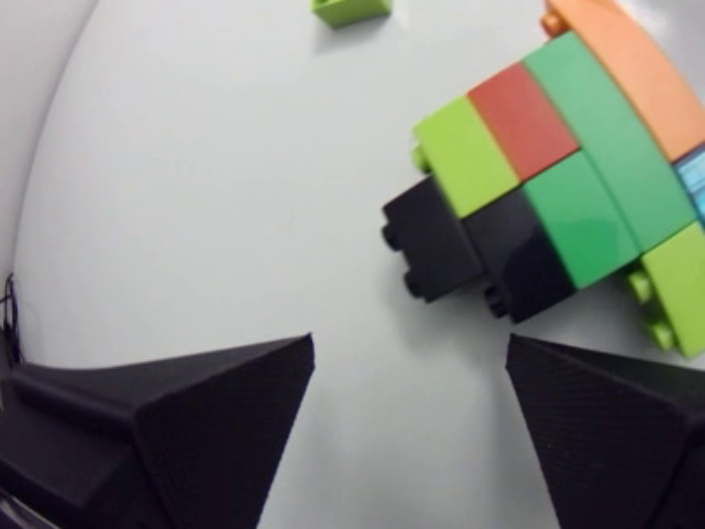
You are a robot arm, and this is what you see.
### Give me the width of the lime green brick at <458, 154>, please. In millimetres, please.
About 19 millimetres

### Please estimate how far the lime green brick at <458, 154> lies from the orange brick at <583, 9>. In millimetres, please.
About 59 millimetres

